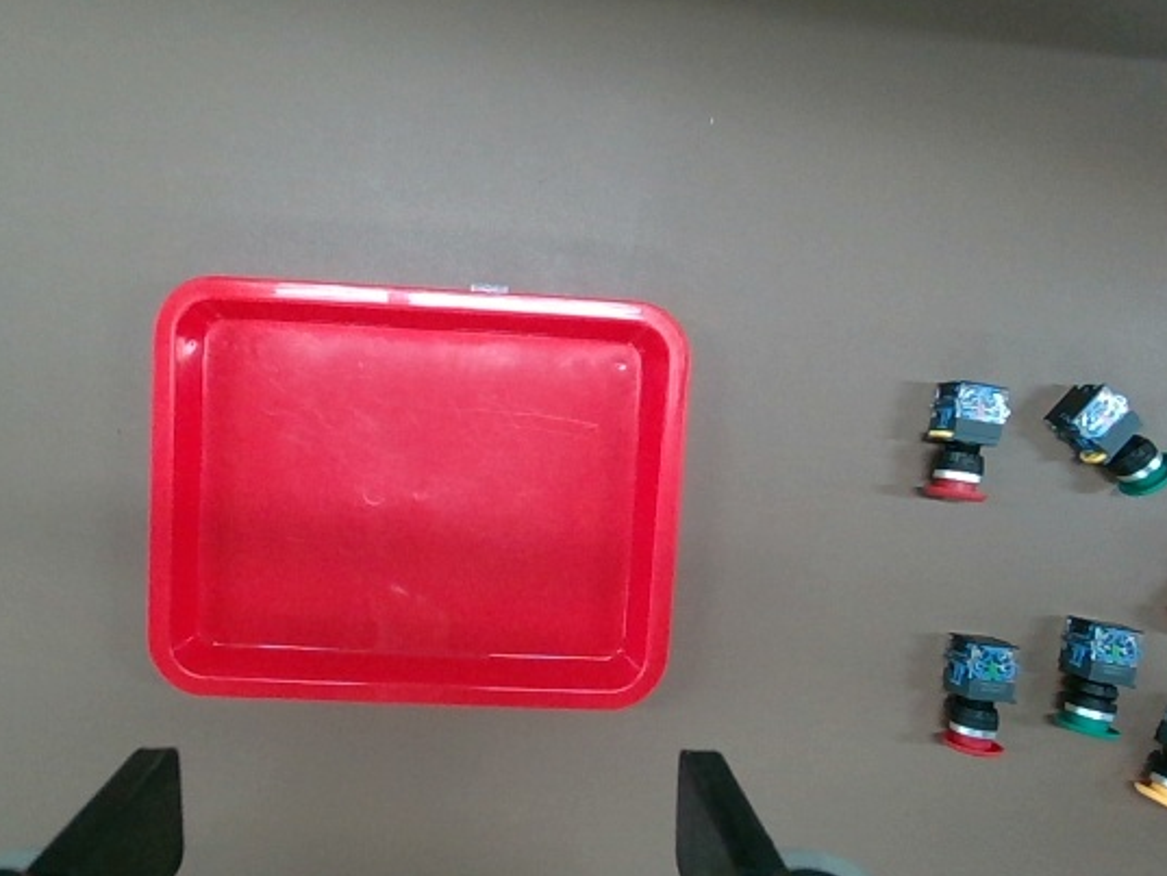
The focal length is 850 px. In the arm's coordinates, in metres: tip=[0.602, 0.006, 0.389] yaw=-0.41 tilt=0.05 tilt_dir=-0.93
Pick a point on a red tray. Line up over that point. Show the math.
Red tray: pixel (418, 485)
Spot straight below the gripper: (442, 477)
Offset right in the picture ≈ -0.016 m
Offset up in the picture ≈ -0.005 m
Picture right, in the arm's axes = (cos(yaw), sin(yaw)) = (cos(-0.41), sin(-0.41)) = (0.917, -0.399)
Picture up, in the arm's axes = (-sin(yaw), cos(yaw)) = (0.399, 0.917)
Move = offset right × picture right + offset up × picture up = -0.016 × (0.917, -0.399) + (-0.005) × (0.399, 0.917) = (-0.017, 0.002) m
Goal = tip + move = (0.602, 0.006) + (-0.017, 0.002) = (0.585, 0.008) m
Length of the move = √((-0.017)² + 0.002²) = 0.017 m
Already lined up (within 0.02 m)? 0.017 < 0.02, so yes
